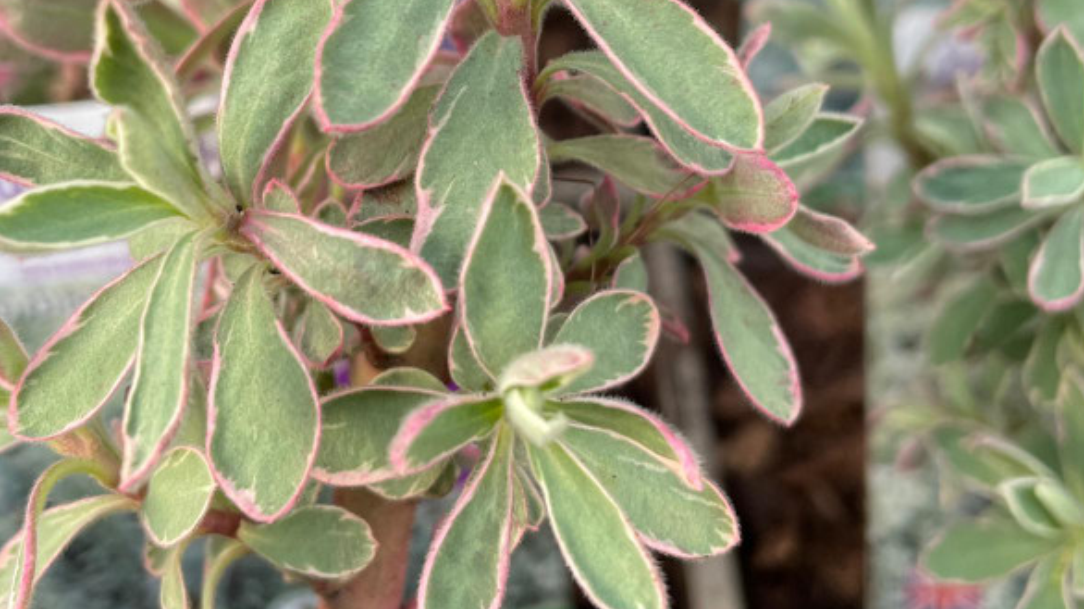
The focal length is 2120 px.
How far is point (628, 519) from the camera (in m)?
0.24
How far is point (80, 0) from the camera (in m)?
0.30
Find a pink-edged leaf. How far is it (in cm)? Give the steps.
Location: (161, 363)
Opposite edges: (134, 487), (189, 234)
Apparent span = √((189 − 134)² + (487 − 234)²) = 259 px
True span ≈ 2.9 cm
Depth = focal length × true span / apparent span = 2120 × 2.9 / 259 = 23.7 cm
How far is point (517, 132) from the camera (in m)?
0.25
